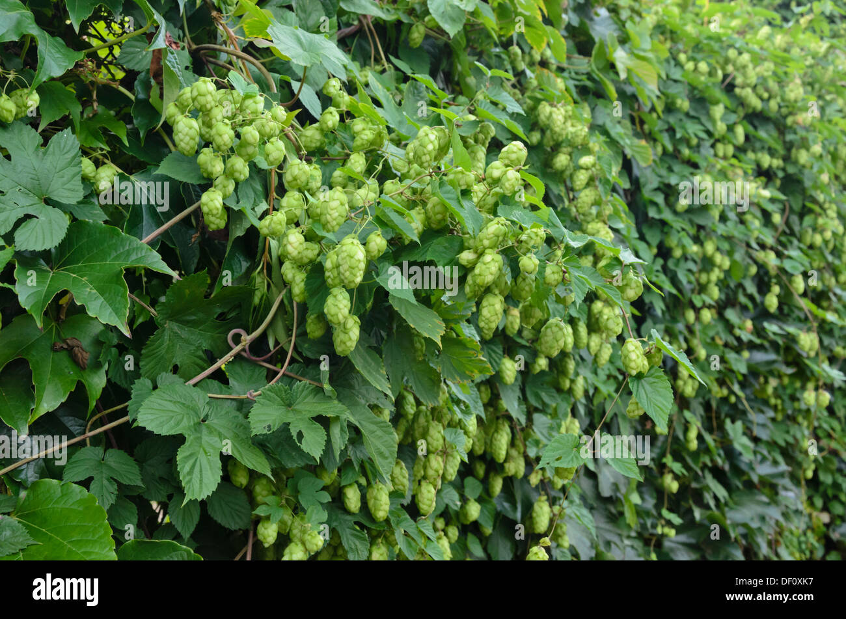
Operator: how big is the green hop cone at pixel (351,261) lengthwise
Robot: That's around 3.6 cm.
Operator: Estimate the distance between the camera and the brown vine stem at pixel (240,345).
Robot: 76.0 cm.
